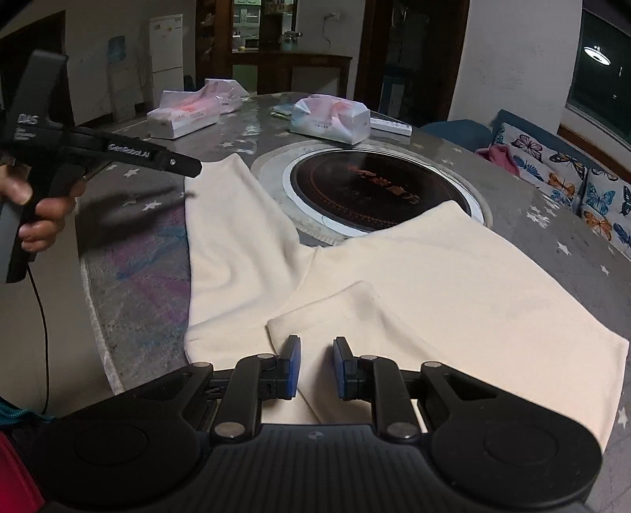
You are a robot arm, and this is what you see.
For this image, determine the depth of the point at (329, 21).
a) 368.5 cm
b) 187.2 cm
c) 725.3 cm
b)

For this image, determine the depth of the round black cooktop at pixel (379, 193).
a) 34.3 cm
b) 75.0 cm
a)

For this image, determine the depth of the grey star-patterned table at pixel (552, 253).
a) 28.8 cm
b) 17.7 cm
a)

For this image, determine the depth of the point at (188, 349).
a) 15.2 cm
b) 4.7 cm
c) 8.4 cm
a)

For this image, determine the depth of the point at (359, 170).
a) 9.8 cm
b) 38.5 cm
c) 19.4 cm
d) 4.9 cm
b)

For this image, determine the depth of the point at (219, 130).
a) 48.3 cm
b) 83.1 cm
a)

